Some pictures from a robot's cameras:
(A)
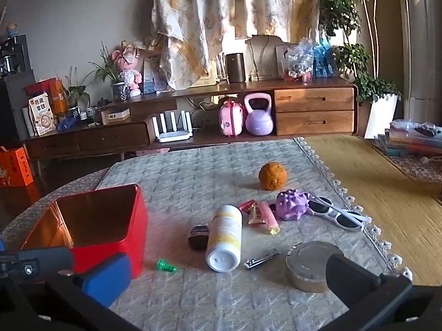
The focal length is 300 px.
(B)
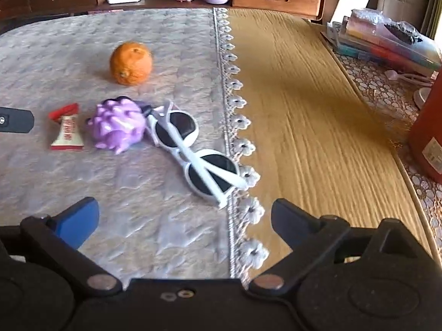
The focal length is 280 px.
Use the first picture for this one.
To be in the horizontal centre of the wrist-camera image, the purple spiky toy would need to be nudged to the left.
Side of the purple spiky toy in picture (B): left.
